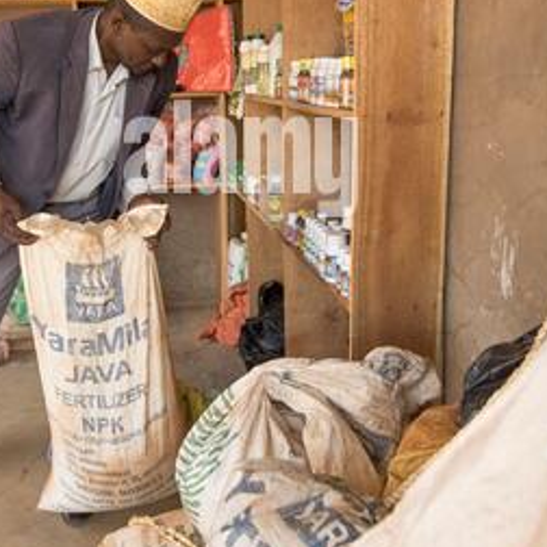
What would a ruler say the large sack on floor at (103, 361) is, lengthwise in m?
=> About 0.74m.
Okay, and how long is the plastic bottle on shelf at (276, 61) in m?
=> About 0.24m.
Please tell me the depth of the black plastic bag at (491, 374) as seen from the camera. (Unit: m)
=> About 1.82m.
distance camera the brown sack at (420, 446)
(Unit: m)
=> About 1.95m.
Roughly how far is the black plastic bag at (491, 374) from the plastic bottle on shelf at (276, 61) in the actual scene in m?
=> About 1.70m.
